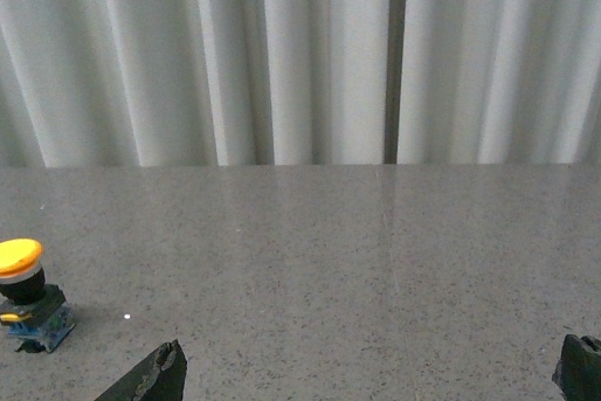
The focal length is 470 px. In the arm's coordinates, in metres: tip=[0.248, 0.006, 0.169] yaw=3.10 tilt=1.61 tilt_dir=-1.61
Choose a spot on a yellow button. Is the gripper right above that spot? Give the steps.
Yellow button: at (22, 291)
Spot straight below the gripper: below the image
Gap right in the image ≈ -0.210 m
Gap up in the image ≈ 0.178 m
Image right, in the arm's axes = (cos(yaw), sin(yaw)) = (cos(3.10), sin(3.10)) = (-0.999, 0.042)
Image up, in the arm's axes = (-sin(yaw), cos(yaw)) = (-0.042, -0.999)
Move = gap right × image right + gap up × image up = -0.210 × (-0.999, 0.042) + 0.178 × (-0.042, -0.999) = (0.202, -0.187) m
New position = tip + move = (0.248, 0.006) + (0.202, -0.187) = (0.450, -0.181) m
Length of the move = √(0.202² + (-0.187)²) = 0.275 m
Lined up (within 0.02 m)? 0.275 ≥ 0.02, so no
